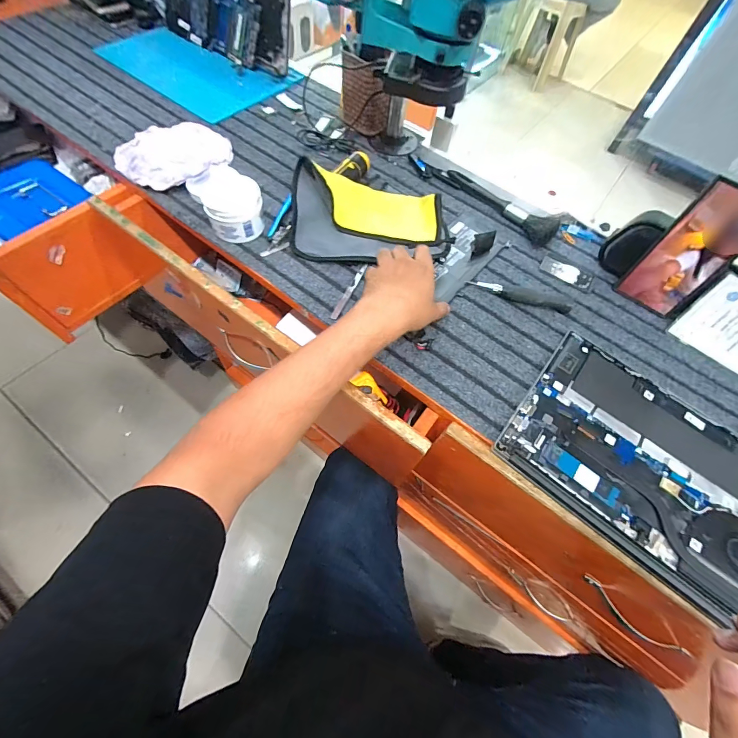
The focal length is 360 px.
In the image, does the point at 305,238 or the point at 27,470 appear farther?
the point at 27,470

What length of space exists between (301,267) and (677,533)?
0.533 meters

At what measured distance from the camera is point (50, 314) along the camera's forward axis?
0.596 m

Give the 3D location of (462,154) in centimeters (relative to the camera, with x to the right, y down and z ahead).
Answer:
(51.6, -118.7, 196.4)

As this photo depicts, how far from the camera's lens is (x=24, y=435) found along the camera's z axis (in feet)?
3.675

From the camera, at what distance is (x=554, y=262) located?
548 mm

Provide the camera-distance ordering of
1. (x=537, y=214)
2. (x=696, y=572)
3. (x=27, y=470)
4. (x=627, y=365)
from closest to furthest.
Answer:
(x=696, y=572)
(x=627, y=365)
(x=537, y=214)
(x=27, y=470)

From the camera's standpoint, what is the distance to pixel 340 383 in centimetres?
34.4

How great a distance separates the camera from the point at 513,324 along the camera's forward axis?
489mm

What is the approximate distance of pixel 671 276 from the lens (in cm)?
48.5

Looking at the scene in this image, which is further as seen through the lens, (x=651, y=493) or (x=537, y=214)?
(x=537, y=214)

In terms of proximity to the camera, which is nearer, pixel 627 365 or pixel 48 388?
pixel 627 365

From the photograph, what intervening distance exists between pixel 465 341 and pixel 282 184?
0.395 metres

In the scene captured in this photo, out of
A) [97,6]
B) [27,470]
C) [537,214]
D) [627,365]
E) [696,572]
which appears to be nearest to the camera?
[696,572]

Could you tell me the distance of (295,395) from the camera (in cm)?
32.5

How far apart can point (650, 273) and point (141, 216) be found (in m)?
0.789

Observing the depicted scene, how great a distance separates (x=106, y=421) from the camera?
3.876 feet

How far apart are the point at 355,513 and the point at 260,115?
2.407ft

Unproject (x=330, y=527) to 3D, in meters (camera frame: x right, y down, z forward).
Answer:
(-0.061, 0.252, 0.565)

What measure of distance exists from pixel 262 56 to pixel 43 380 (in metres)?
1.196

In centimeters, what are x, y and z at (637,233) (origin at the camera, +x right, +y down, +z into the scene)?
(37.9, -19.1, 50.1)

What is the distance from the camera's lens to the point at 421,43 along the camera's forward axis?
45.7cm

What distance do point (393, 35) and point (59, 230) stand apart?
21.76 inches
